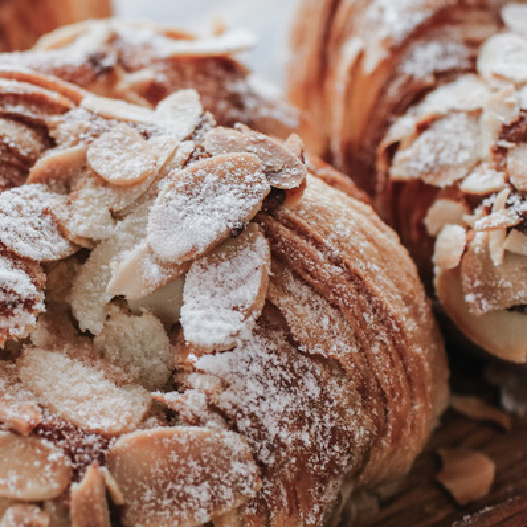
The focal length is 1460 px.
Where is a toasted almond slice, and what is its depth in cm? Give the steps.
Pixel: (180, 476)
Endpoints: (115, 481), (257, 469)
Size in the image = sqrt((257 - 115)^2 + (481 - 469)^2) = 143 px
Physical size: about 2.0 cm
Depth = focal length * physical size / size in the image = 1460 * 2.0 / 143 = 20.4 cm
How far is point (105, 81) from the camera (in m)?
0.25
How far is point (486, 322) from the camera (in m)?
0.24
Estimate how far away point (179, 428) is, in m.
0.21
